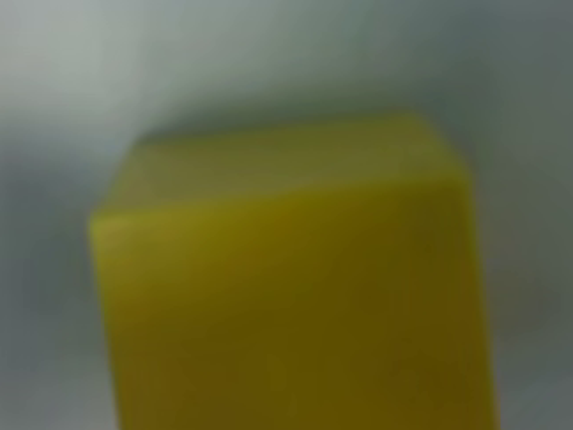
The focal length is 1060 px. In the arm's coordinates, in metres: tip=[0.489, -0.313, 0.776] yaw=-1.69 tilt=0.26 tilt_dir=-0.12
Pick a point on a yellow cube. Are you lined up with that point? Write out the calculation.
Yellow cube: at (299, 331)
Going straight down, the gripper lands at: (311, 397)
Offset right in the picture ≈ -0.002 m
Offset up in the picture ≈ 0.009 m
Picture right, in the arm's axes = (cos(yaw), sin(yaw)) = (cos(-1.69), sin(-1.69)) = (-0.119, -0.993)
Picture up, in the arm's axes = (-sin(yaw), cos(yaw)) = (0.993, -0.119)
Move = offset right · picture right + offset up · picture up = -0.002 · (-0.119, -0.993) + 0.009 · (0.993, -0.119) = (0.009, 0.001) m
Target = tip + move = (0.489, -0.313) + (0.009, 0.001) = (0.498, -0.312) m
Distance to move = √(0.009² + 0.001²) = 0.009 m
Lined up (within 0.02 m)? 0.009 < 0.02, so yes
